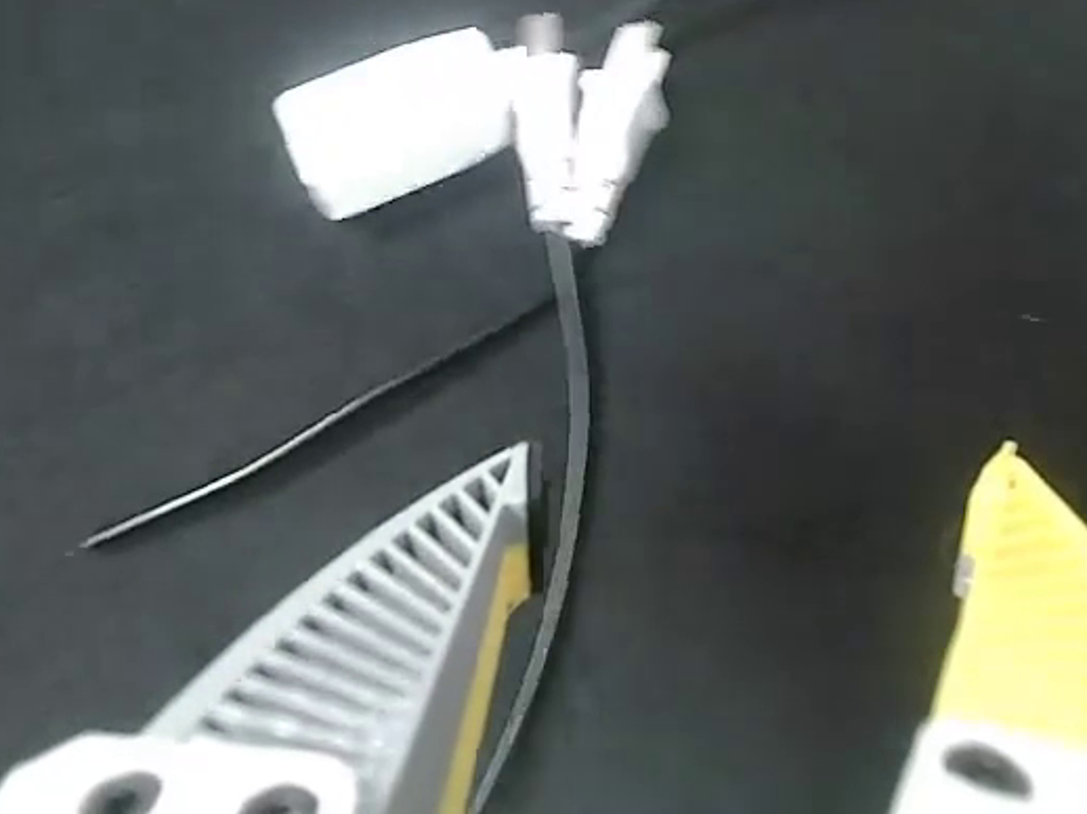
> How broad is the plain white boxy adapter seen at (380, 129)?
31 mm
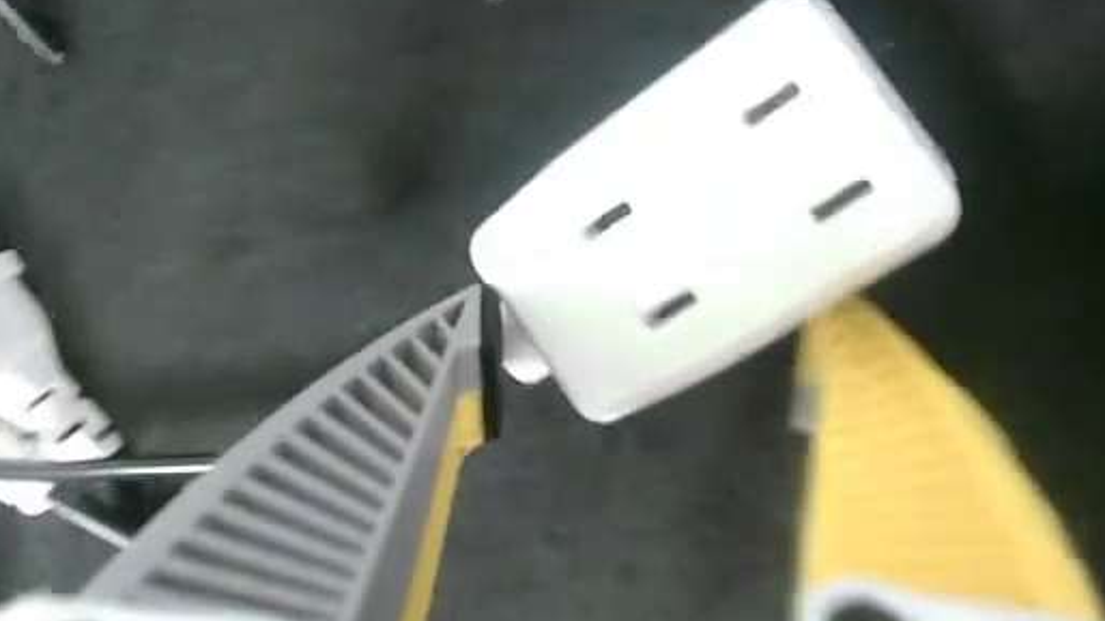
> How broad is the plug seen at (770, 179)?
31 mm
